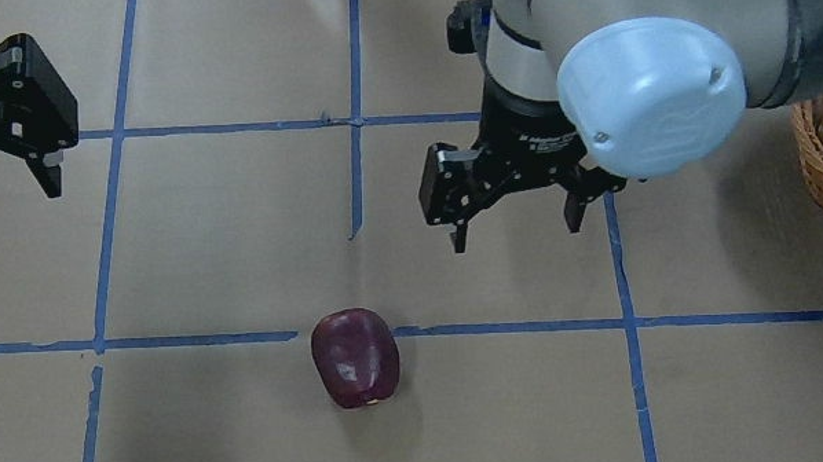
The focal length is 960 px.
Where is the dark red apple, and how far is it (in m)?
(354, 351), 0.802 m
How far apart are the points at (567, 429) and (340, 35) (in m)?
0.494
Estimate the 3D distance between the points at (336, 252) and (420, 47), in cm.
26.4
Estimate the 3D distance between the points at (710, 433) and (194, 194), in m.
0.532
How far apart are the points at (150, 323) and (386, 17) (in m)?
0.427
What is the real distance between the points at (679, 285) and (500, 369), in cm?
18.7
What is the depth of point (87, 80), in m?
1.026
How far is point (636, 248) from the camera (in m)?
0.904
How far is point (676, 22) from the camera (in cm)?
43.4
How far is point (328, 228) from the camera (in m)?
0.934
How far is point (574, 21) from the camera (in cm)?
45.9
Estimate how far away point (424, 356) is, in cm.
86.9
